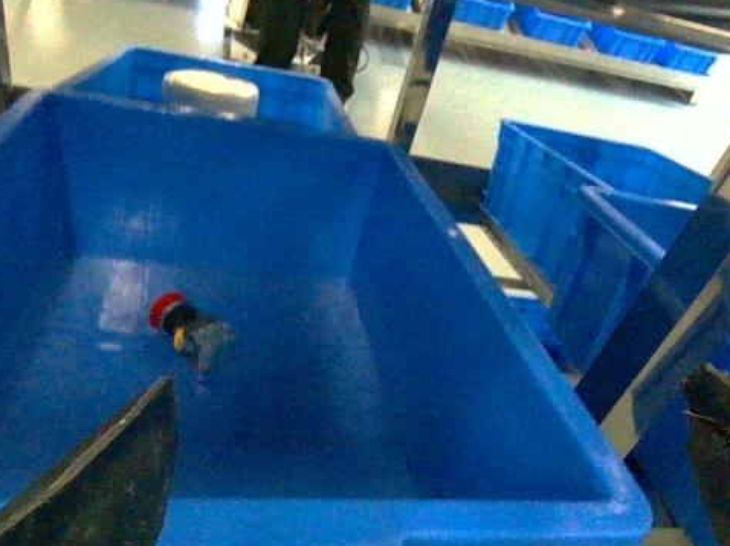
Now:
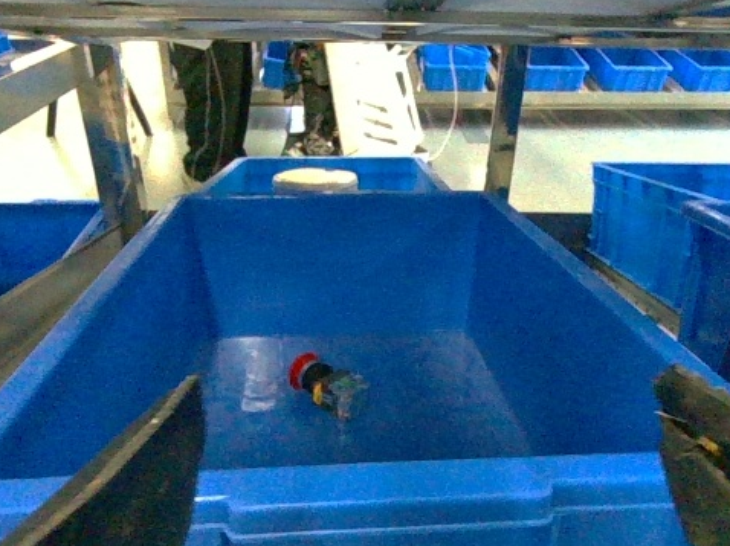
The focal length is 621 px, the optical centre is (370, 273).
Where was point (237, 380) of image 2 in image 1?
[91, 310]
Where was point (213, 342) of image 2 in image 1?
[68, 261]
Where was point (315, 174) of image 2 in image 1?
[212, 80]
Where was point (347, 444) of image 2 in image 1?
[203, 399]
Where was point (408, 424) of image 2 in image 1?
[272, 380]
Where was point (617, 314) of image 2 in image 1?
[500, 320]
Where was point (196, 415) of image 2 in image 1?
on the gripper
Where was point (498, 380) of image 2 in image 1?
[371, 342]
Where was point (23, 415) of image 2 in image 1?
out of view
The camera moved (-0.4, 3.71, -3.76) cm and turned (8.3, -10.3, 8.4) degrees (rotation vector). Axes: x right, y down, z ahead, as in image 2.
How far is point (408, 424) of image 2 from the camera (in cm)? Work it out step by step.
Match in image 1: (272, 380)
Lens distortion: small
With the camera's turn undone = (272, 380) rotated by (-8.3, 10.3, -8.4) degrees = (407, 479)
Shift in y = 479 - 424 = 55 px
Pixels from centre = 479 - 273 = 206 px
Depth = (focal length × move down - pixels from centre × move ahead) / shift = (621 × 3.71 - 206 × (-3.76)) / 55 = (2303.91 - (-774.56)) / 55 = 3078.47 / 55 = 56.0 cm
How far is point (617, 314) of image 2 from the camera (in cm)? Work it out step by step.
Match in image 1: (500, 320)
Lens distortion: small
With the camera's turn undone = (500, 320) rotated by (-8.3, 10.3, -8.4) degrees = (639, 388)
Shift in y = 388 - 314 = 74 px
Pixels from centre = 388 - 273 = 115 px
Depth = (focal length × move down - pixels from centre × move ahead) / shift = (621 × 3.71 - 115 × (-3.76)) / 74 = (2303.91 - (-432.4)) / 74 = 2736.31 / 74 = 37.0 cm
